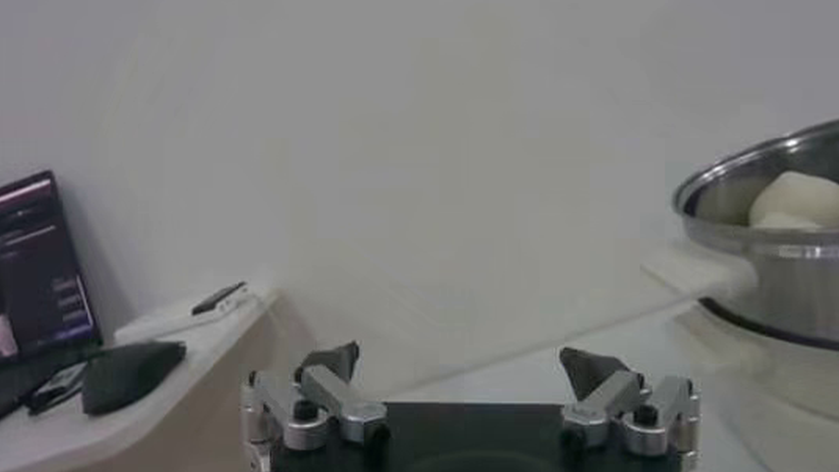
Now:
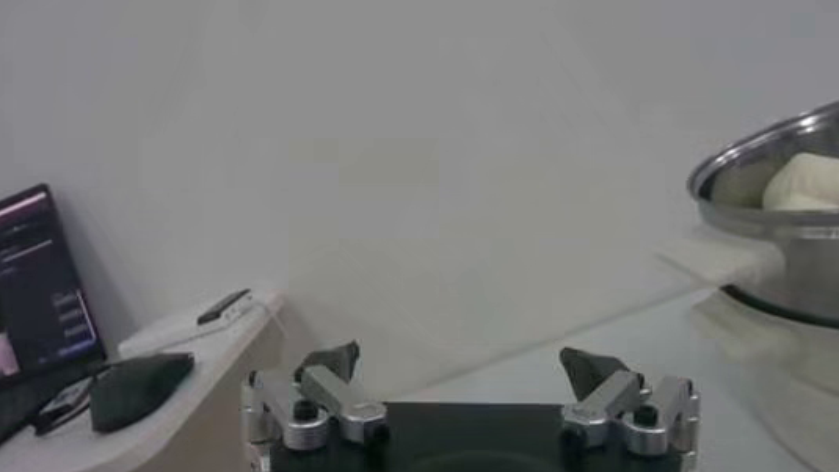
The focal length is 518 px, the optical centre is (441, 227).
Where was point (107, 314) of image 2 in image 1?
[104, 301]
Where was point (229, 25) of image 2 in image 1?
[237, 23]
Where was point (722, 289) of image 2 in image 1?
[700, 302]
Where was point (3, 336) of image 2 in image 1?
[3, 318]
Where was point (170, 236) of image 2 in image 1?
[170, 226]
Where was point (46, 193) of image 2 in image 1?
[50, 180]
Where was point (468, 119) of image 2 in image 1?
[466, 125]
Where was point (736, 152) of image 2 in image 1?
[722, 169]
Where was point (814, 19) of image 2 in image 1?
[811, 40]
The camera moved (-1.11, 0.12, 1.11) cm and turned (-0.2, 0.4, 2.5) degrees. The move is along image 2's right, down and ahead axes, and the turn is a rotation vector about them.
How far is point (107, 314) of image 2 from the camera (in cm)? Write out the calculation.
Match in image 1: (104, 301)
Lens distortion: small
Without the rotation = (104, 301) rotated by (0.2, -0.4, -2.5) degrees = (103, 314)
Shift in x = 103 - 107 = -4 px, too small to triangulate
Depth by eye ≈ 71.9 cm
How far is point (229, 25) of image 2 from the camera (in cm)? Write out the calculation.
Match in image 1: (237, 23)
Lens distortion: small
Without the rotation = (237, 23) rotated by (0.2, -0.4, -2.5) degrees = (224, 30)
Shift in x = 224 - 229 = -5 px, too small to triangulate
Depth by eye ≈ 63.5 cm
